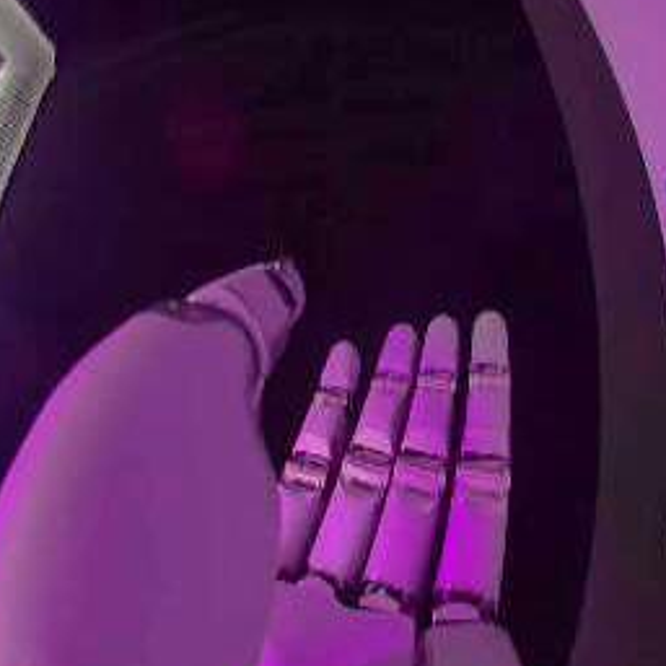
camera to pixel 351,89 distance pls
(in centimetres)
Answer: About 84.5 centimetres from the camera.
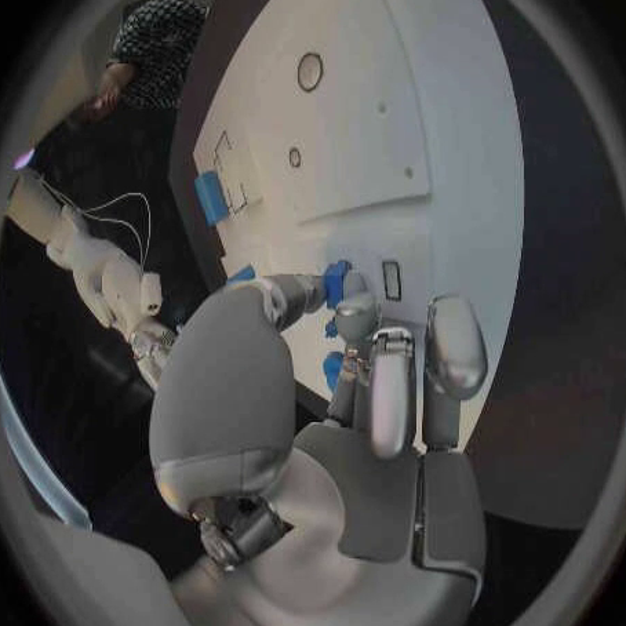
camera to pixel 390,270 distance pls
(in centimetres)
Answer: About 11.6 centimetres from the camera.
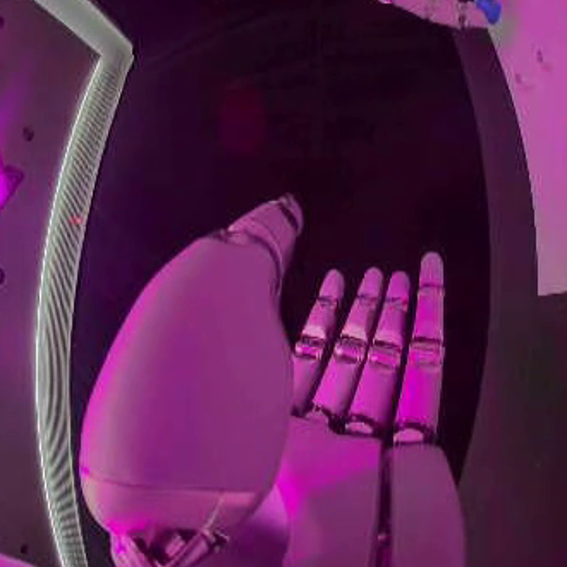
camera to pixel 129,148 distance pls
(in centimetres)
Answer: About 94.0 centimetres from the camera.
